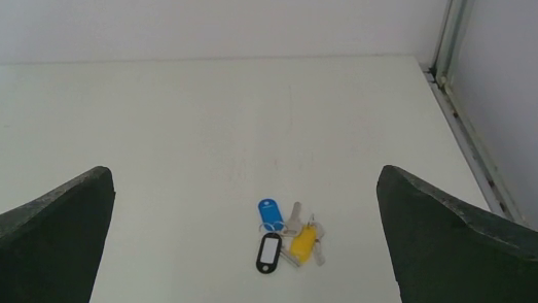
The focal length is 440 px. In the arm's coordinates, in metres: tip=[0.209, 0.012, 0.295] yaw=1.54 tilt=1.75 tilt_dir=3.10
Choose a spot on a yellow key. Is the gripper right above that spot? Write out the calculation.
Yellow key: pixel (301, 244)
Going straight down, the gripper lands: below the picture
Gap right in the picture ≈ 0.045 m
Gap up in the picture ≈ 0.170 m
Picture right, in the arm's axes = (cos(yaw), sin(yaw)) = (cos(1.54), sin(1.54)) = (0.031, 1.000)
Picture up, in the arm's axes = (-sin(yaw), cos(yaw)) = (-1.000, 0.031)
Move = gap right × picture right + gap up × picture up = 0.045 × (0.031, 1.000) + 0.170 × (-1.000, 0.031) = (-0.169, 0.050) m
Goal = tip + move = (0.209, 0.012) + (-0.169, 0.050) = (0.040, 0.062) m
Length of the move = √((-0.169)² + 0.050²) = 0.176 m
Lined up (within 0.02 m)? 0.176 ≥ 0.02, so no
